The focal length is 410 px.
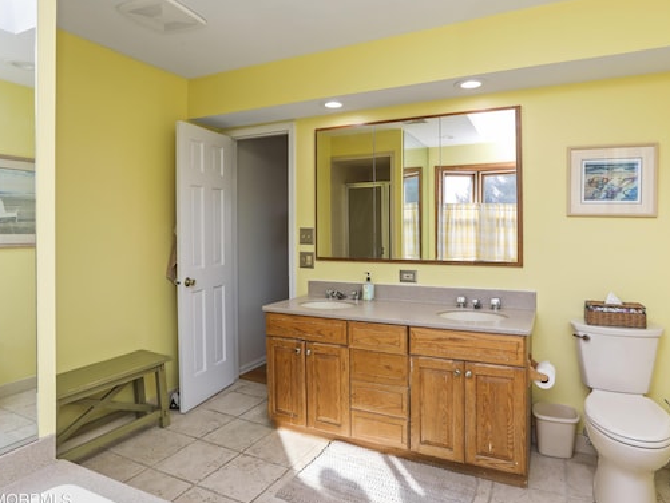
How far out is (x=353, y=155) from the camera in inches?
119

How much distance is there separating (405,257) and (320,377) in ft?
3.25

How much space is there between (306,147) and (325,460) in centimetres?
218

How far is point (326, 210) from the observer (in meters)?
3.15

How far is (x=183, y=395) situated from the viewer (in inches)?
121

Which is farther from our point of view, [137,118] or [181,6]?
[137,118]

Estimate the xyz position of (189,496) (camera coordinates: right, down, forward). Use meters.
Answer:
(-0.71, 1.21, 2.12)

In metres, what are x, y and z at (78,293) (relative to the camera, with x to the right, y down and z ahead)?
(-1.58, 0.26, 2.69)

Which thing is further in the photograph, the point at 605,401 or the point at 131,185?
the point at 131,185

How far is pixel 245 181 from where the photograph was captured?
154 inches

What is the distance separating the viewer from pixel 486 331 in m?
2.04

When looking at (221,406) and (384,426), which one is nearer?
(384,426)

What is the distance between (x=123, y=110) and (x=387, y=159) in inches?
72.7

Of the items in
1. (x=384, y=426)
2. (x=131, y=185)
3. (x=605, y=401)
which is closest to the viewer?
(x=605, y=401)

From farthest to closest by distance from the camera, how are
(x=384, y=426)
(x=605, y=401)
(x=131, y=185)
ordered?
(x=131, y=185), (x=384, y=426), (x=605, y=401)

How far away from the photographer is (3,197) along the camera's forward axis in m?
1.27

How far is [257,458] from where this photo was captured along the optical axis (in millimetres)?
2445

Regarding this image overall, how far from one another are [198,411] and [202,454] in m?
0.64

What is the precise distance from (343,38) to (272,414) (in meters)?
2.45

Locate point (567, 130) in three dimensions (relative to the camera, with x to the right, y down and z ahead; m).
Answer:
(1.40, -0.73, 2.33)

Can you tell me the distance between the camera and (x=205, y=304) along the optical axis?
130 inches

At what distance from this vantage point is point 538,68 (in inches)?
82.9

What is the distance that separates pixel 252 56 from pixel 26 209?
2.00 metres
